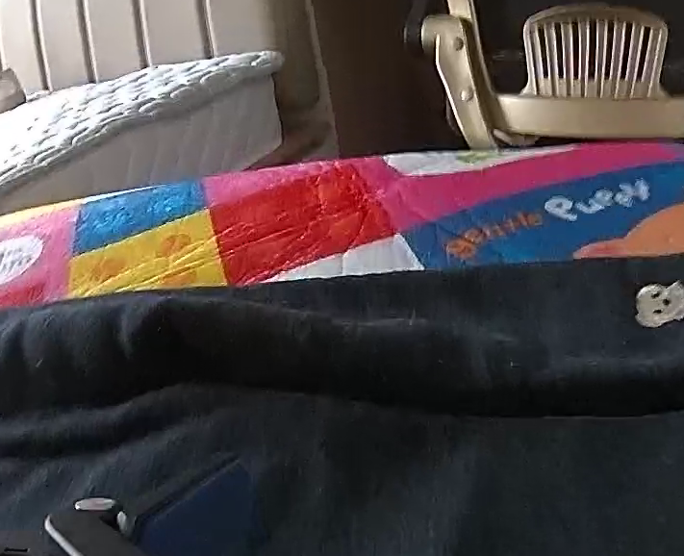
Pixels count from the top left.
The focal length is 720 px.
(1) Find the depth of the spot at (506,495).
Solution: 198 mm
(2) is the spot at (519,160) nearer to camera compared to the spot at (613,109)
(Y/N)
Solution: Y
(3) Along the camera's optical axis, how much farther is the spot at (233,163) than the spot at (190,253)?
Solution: 842 mm
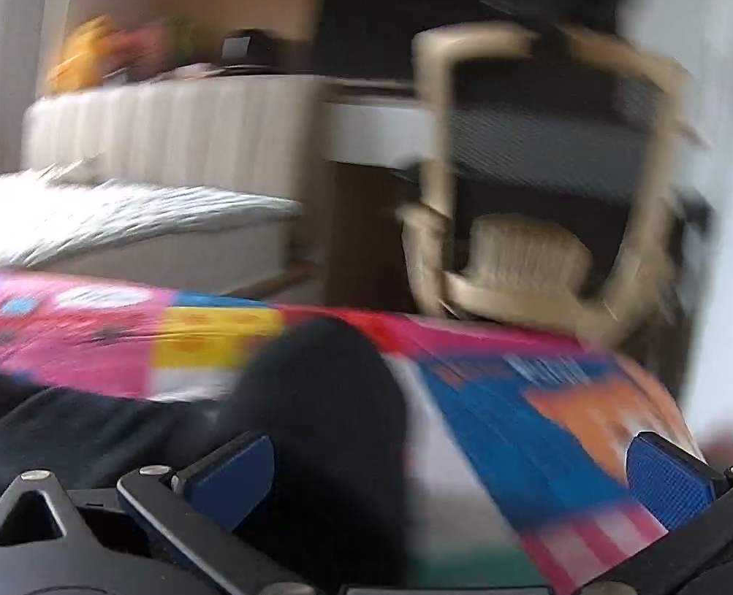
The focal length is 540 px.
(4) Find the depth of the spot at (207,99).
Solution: 1470 mm
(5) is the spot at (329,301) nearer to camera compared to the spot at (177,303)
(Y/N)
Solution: N
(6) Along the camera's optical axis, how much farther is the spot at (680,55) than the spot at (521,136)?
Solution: 167 mm
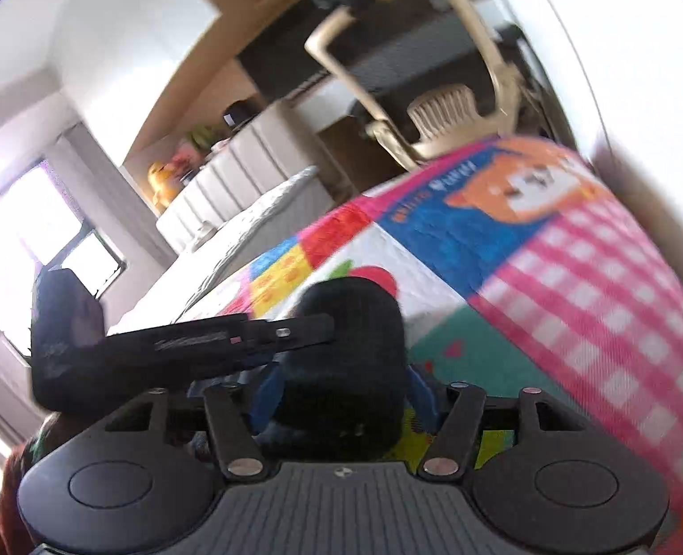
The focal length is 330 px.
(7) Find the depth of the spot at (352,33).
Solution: 727 mm
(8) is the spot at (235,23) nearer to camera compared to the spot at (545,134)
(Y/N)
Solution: N
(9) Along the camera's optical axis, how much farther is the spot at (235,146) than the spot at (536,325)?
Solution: 1292 mm
